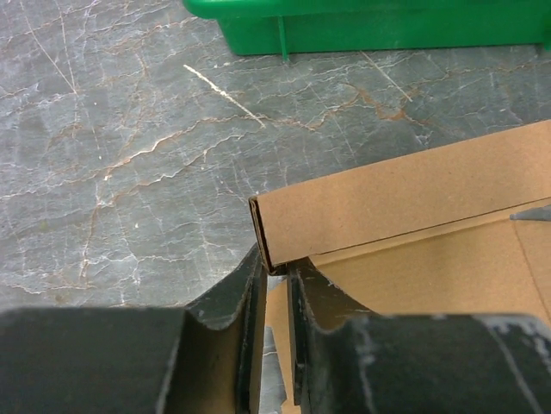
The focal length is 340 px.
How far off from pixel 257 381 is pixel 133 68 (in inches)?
8.13

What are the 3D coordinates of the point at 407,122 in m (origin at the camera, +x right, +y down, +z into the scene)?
(0.075, -0.051, 0.198)

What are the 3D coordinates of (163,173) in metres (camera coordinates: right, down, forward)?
(-0.071, -0.021, 0.205)

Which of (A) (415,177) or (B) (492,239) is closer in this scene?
(A) (415,177)

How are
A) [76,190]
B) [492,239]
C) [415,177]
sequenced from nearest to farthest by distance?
1. [415,177]
2. [492,239]
3. [76,190]

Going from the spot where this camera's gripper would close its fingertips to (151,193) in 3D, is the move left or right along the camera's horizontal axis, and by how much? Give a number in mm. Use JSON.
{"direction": "left", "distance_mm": 75}

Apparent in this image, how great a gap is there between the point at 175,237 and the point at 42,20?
18.5 cm

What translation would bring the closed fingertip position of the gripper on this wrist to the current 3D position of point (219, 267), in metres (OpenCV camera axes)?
(-0.032, 0.014, 0.042)

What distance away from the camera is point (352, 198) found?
0.358 ft

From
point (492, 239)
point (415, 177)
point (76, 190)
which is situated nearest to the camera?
point (415, 177)

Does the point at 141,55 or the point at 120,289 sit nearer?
the point at 120,289

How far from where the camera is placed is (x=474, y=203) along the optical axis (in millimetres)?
106

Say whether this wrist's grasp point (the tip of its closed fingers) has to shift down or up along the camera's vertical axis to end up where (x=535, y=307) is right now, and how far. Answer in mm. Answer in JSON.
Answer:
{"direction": "down", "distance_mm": 32}

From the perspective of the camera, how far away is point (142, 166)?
207 mm

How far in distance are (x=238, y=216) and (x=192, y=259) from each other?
3.6cm

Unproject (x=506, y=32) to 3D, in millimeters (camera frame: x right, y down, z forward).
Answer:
(126, -98, 187)

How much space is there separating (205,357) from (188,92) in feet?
0.64

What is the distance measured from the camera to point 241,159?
0.20m

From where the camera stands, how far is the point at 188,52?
219 millimetres

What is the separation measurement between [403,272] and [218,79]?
0.16 meters

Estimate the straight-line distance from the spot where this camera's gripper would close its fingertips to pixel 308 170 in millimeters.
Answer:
66

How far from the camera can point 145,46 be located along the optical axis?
0.22 metres

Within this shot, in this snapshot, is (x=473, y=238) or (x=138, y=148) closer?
(x=473, y=238)

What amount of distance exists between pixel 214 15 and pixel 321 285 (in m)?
0.14

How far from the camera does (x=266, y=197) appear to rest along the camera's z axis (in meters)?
0.11

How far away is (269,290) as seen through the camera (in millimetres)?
186

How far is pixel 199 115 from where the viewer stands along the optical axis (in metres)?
0.21
